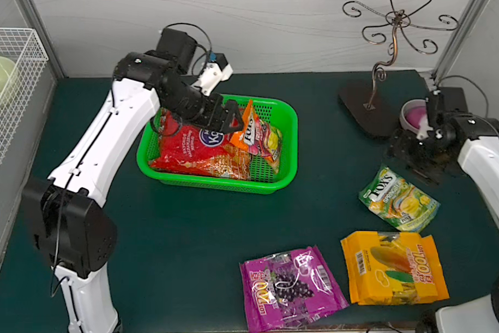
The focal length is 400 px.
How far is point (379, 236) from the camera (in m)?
0.85
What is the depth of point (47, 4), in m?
1.07
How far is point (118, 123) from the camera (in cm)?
53.6
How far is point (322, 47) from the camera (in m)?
1.22
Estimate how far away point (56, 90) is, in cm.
123.2
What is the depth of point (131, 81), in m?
0.57
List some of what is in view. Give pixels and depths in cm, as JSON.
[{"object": "yellow corn candy bag", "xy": [385, 267], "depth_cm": 81.0}, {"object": "purple grape candy bag", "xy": [290, 290], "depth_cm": 78.5}, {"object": "black metal jewelry stand", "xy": [364, 101], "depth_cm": 113.3}]
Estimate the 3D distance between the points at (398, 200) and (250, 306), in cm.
42.5
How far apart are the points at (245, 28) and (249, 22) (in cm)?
2.1
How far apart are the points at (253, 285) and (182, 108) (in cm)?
38.1
